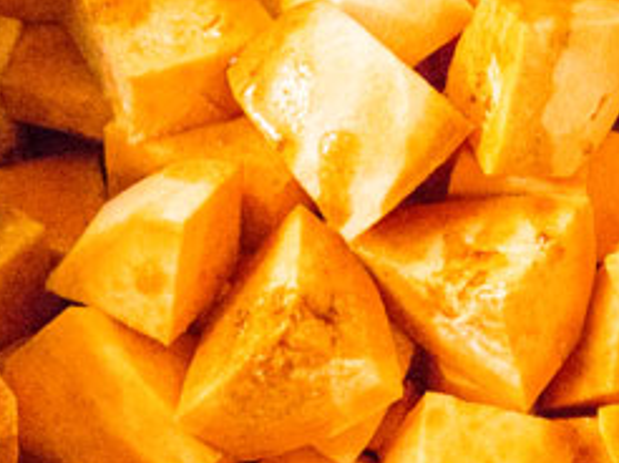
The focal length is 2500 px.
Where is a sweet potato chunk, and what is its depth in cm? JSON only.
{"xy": [293, 348], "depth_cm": 36.7}
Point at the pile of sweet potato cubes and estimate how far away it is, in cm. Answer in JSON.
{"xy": [494, 207], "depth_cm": 38.0}
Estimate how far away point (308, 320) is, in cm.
36.8
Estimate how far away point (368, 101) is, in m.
0.373
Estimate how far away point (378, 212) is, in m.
0.375
